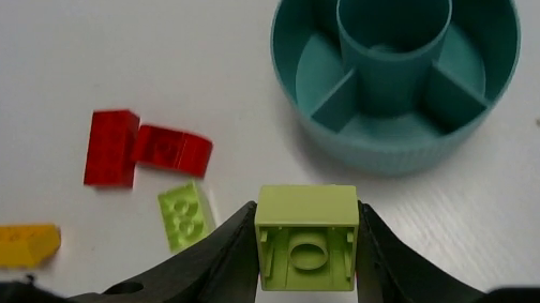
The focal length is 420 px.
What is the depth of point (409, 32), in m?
0.294
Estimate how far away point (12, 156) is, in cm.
36.6
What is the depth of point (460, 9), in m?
0.304
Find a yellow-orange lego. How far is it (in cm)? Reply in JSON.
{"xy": [13, 245], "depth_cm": 31.0}
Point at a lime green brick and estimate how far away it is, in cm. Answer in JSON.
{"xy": [306, 224], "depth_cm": 12.6}
